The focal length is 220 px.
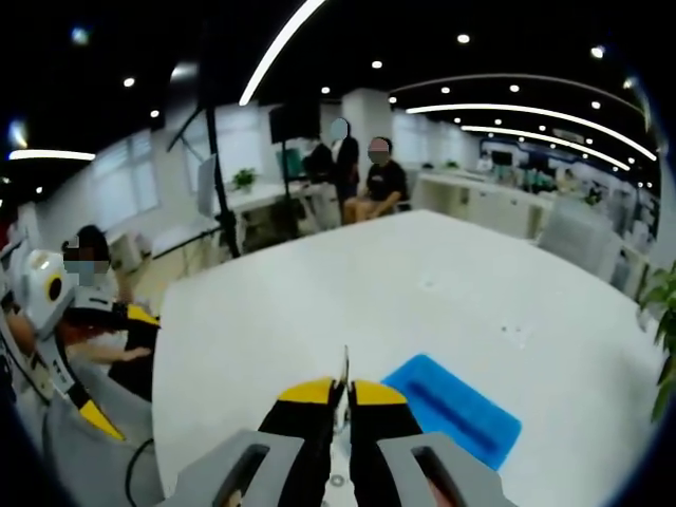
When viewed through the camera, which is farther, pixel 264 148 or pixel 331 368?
pixel 264 148

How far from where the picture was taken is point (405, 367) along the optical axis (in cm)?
24.1

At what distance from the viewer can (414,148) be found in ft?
14.70

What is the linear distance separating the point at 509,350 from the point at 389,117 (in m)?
3.96

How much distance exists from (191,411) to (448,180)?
307.4 cm

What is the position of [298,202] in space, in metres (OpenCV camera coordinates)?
(-0.441, -0.680, 2.195)

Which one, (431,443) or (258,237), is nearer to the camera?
(431,443)

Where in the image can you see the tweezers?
[345,371]

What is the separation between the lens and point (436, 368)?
231mm

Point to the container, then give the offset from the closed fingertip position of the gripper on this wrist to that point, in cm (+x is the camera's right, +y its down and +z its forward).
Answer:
(454, 417), offset (13.6, 12.2, 7.9)

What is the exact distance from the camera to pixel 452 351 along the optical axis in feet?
1.01

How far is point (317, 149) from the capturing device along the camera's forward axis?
7.024 ft

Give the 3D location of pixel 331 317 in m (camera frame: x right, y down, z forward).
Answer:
(-0.019, 0.091, 0.410)

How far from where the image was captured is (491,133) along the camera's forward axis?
3.89 m

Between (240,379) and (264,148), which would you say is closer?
(240,379)

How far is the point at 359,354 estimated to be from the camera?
1.073 ft

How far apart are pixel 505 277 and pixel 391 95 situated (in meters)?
4.32

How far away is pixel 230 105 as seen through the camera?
9.315 feet

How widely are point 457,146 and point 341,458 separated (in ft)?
20.93
